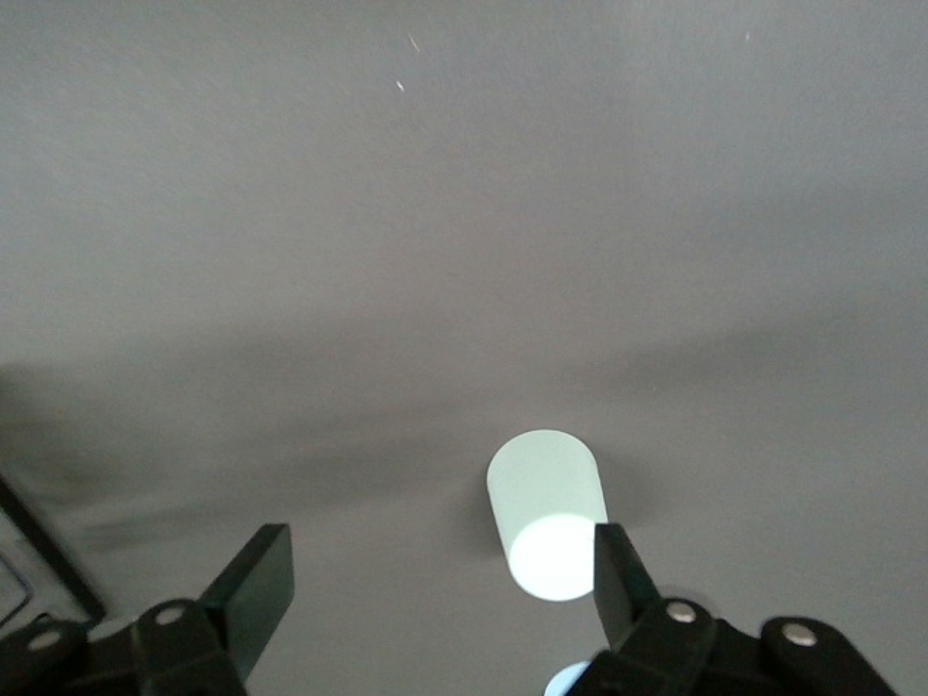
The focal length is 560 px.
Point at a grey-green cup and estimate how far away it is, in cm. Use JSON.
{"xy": [547, 511], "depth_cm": 29.3}
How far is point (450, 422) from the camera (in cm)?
35.9
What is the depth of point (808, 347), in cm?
35.0
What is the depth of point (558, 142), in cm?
30.5
